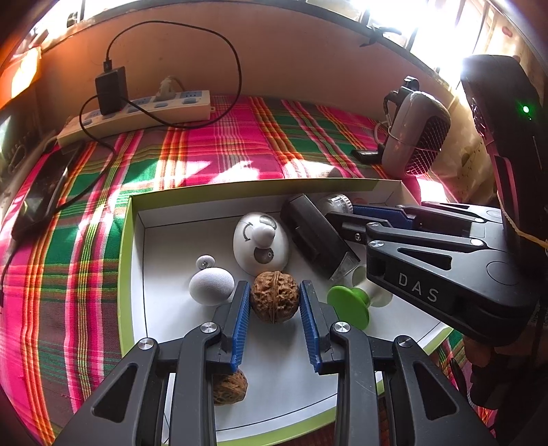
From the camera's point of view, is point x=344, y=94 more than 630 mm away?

No.

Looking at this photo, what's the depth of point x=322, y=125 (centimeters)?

31.2 cm.

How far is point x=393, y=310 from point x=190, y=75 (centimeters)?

43.9 cm.

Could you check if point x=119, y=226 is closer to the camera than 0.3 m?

Yes.

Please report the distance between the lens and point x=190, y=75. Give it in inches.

10.9 in.

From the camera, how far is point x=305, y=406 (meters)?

0.091 m.

